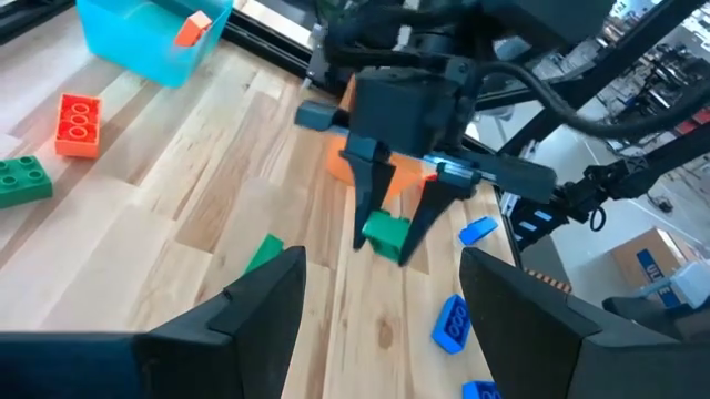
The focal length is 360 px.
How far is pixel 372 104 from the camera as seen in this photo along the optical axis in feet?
0.776

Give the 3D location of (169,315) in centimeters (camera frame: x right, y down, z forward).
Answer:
(-16.0, 9.5, 30.3)

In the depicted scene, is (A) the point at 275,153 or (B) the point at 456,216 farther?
(B) the point at 456,216

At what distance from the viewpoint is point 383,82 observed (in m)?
0.228

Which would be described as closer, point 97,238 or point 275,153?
point 97,238

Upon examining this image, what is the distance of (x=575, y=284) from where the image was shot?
244.7 centimetres

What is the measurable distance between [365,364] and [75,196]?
316 millimetres

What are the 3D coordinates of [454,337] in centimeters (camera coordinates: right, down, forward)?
(11.1, 15.4, 41.0)

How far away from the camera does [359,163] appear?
26.3cm

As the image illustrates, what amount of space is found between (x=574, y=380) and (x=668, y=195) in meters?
5.441

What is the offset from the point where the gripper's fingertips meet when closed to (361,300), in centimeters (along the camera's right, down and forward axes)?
(-0.6, 9.2, 29.7)

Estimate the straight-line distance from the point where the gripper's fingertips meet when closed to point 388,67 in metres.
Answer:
0.178

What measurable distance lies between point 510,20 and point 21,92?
0.449m

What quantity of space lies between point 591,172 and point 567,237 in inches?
89.95

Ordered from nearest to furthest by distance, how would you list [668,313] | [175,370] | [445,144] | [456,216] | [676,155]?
[175,370] → [445,144] → [456,216] → [676,155] → [668,313]

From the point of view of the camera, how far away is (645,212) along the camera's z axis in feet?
12.557

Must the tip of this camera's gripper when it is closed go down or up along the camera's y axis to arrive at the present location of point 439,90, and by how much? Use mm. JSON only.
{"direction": "up", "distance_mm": 91}

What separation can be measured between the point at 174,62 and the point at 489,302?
475 mm

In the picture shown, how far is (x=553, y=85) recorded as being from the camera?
0.614 meters

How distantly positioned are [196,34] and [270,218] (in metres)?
0.260

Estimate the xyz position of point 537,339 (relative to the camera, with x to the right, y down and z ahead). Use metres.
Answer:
(0.036, 0.027, 0.071)

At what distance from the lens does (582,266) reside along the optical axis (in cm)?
263.4

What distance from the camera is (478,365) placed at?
17.08 inches

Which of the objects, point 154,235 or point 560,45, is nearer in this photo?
point 560,45

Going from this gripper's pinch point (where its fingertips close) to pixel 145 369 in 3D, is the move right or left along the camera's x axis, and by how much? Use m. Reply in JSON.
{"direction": "left", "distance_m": 0.031}

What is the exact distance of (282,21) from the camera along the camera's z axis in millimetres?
711

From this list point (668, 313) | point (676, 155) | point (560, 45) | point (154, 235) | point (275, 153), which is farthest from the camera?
point (668, 313)
